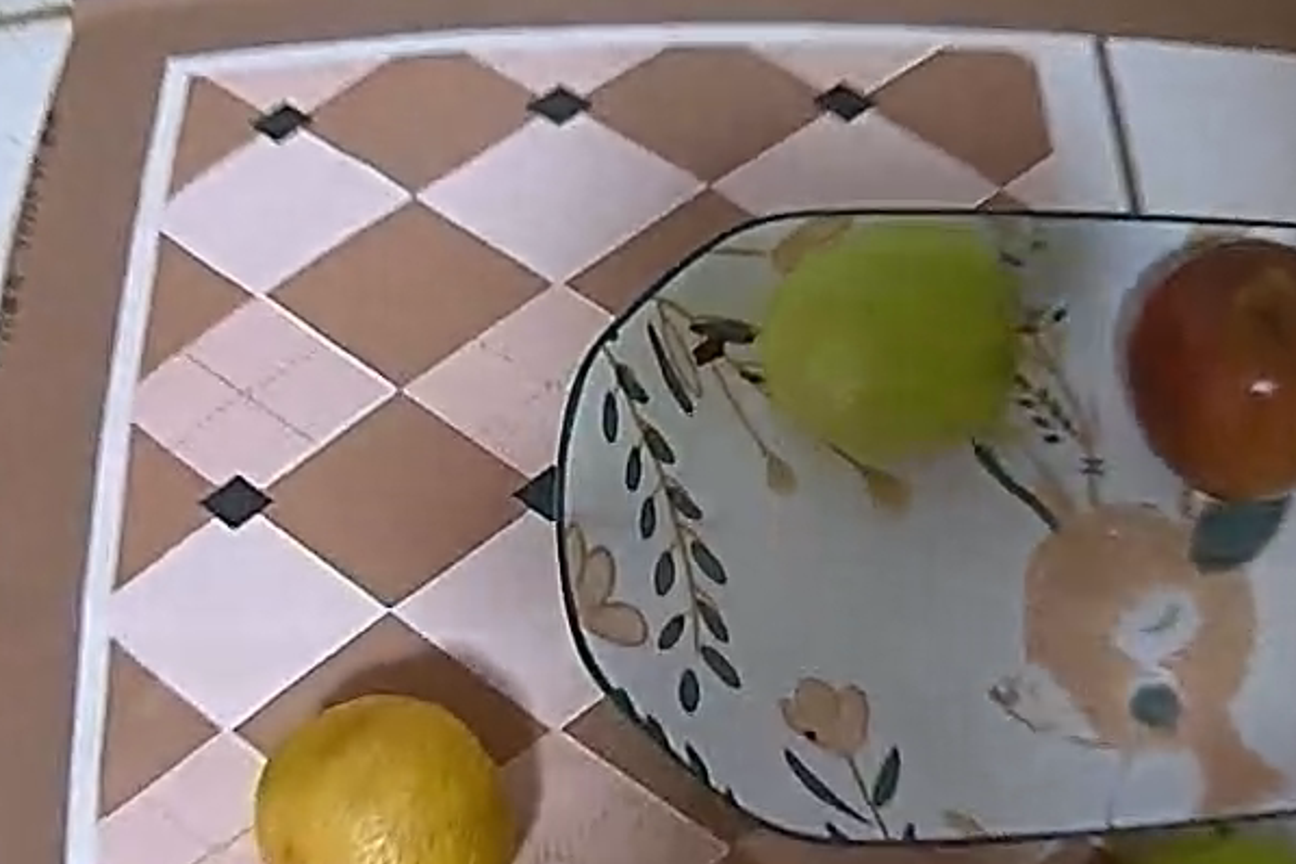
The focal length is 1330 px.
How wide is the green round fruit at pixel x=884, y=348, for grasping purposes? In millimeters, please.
58 millimeters
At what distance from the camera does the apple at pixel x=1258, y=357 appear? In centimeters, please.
28.5 centimeters
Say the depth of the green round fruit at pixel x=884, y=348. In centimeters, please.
29.0 centimeters
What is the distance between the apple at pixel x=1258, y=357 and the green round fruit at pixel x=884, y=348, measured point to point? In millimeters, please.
87 millimeters
